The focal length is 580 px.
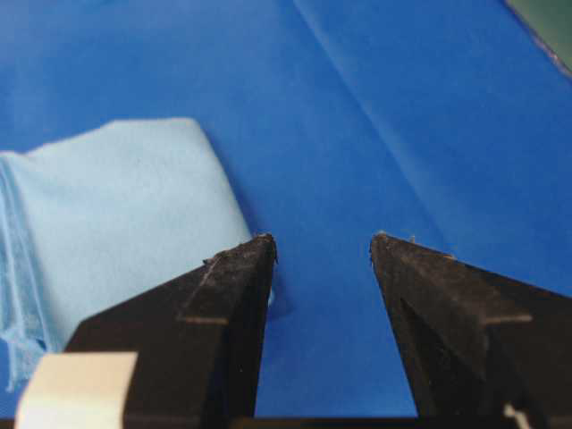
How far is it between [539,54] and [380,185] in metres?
0.19

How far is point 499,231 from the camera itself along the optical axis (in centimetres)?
37.0

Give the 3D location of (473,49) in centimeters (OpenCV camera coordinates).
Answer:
(15.3, -13.9, 46.6)

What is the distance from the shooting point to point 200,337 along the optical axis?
8.3 cm

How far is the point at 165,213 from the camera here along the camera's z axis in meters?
0.36

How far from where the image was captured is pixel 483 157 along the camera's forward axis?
0.40 m

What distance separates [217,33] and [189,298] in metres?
0.41

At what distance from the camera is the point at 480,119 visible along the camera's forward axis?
42.4 cm

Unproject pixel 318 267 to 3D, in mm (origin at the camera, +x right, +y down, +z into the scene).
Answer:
(22, 27, 355)

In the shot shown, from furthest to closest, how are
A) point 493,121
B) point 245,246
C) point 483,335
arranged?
1. point 493,121
2. point 245,246
3. point 483,335

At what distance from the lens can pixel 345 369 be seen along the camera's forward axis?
32.1 centimetres

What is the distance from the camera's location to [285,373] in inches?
12.57

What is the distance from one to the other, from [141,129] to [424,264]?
0.30 meters

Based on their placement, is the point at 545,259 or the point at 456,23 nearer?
the point at 545,259

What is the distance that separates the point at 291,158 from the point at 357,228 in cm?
7.1

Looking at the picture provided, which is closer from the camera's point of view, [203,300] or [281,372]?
[203,300]

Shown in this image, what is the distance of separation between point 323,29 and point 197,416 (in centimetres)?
44.2

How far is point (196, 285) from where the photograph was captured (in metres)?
0.10

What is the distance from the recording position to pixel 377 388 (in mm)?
315

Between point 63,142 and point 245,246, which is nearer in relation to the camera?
point 245,246

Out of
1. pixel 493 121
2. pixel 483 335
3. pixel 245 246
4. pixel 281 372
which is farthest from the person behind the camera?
pixel 493 121

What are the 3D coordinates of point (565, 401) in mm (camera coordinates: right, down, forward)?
(37, 24, 77)

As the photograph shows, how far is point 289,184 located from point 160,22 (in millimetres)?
195
